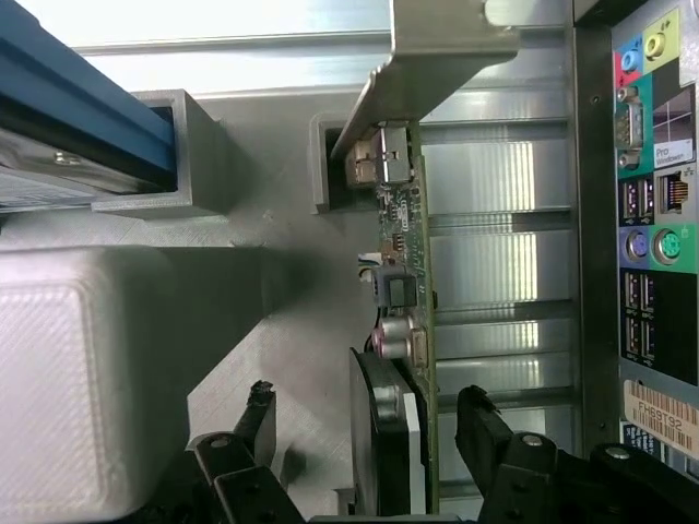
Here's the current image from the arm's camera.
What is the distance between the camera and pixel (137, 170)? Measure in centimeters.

12.0cm

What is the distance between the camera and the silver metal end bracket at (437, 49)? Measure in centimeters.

6.0cm

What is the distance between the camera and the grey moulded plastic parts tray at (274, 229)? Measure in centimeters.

18.1cm

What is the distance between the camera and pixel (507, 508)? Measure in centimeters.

7.6cm

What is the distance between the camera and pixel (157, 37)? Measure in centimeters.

18.1cm

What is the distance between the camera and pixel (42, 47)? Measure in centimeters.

8.0cm

